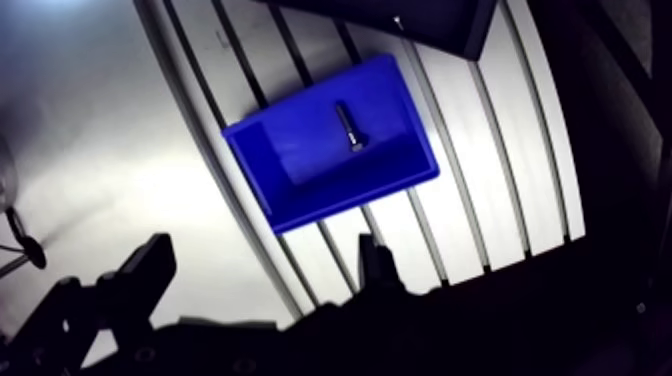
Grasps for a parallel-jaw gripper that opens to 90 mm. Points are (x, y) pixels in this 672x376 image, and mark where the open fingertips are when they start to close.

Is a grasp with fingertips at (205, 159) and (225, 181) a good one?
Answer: No

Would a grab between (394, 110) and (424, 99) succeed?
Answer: Yes

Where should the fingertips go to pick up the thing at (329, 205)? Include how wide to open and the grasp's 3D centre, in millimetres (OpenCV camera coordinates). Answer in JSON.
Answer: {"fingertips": [[312, 62], [342, 104]], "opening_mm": 43, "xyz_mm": [-4, -93, 301]}

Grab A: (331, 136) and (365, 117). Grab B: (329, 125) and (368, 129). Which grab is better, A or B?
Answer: A

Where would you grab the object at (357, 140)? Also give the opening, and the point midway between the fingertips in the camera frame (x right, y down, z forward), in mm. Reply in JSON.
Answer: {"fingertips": [[333, 134], [363, 118]], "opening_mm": 32, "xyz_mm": [15, -68, 358]}

